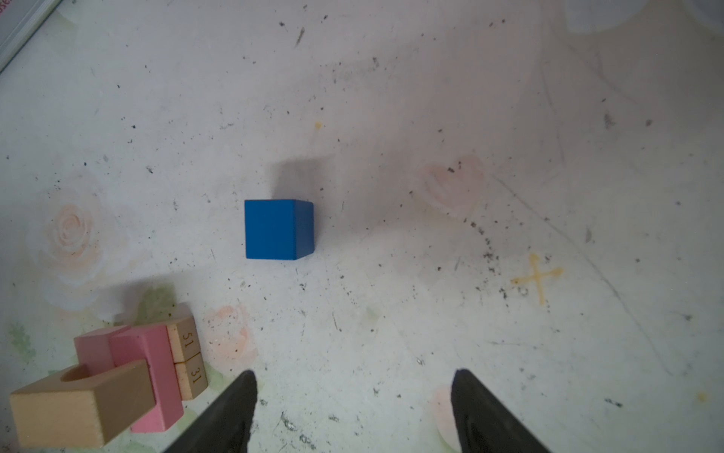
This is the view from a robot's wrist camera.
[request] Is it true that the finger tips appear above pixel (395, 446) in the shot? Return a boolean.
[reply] True.
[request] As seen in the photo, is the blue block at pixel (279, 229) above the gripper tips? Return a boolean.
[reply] True.
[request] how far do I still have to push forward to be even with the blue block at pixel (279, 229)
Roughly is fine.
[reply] About 6 cm.
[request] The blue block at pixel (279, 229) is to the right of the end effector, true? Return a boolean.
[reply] False
